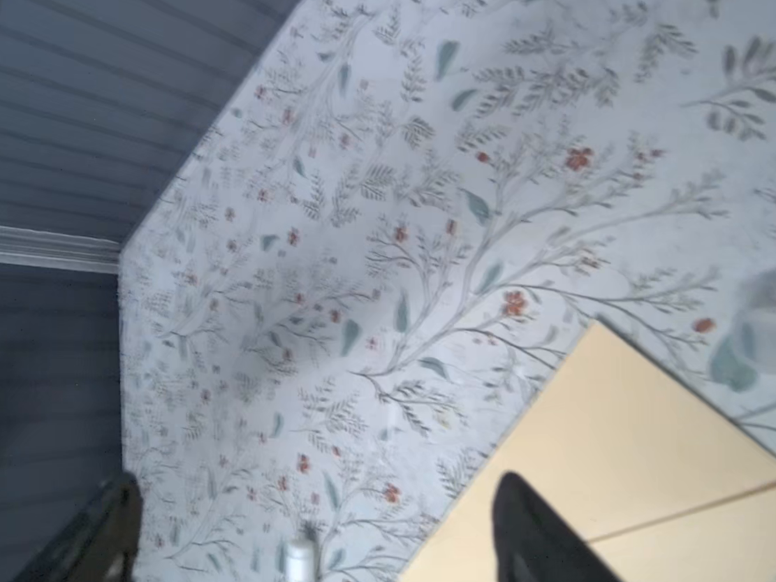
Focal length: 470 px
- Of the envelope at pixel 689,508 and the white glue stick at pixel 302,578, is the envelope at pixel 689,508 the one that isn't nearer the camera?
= no
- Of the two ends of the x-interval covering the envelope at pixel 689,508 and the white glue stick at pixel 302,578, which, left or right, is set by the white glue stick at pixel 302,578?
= left
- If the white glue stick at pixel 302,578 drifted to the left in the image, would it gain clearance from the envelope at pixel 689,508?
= yes
